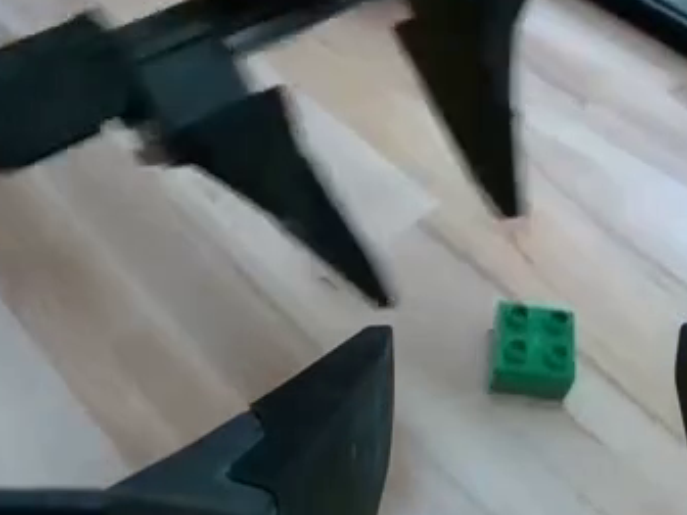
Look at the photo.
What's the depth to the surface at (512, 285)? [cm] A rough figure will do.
29 cm.
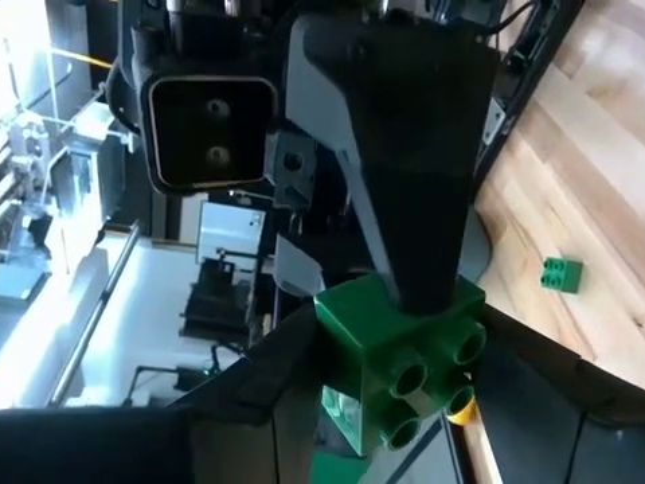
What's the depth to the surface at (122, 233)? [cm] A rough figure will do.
567 cm.
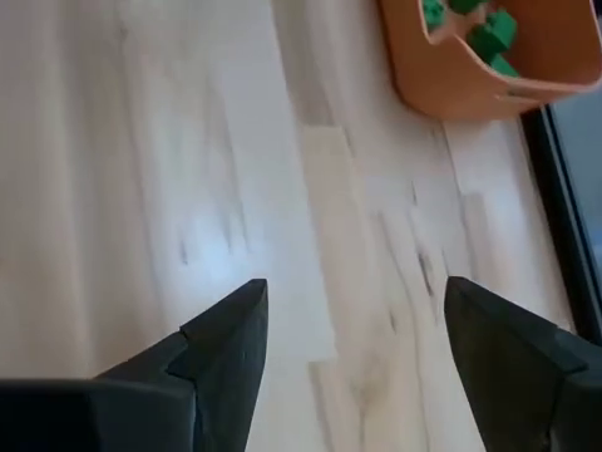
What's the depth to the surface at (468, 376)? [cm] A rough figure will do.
9 cm.
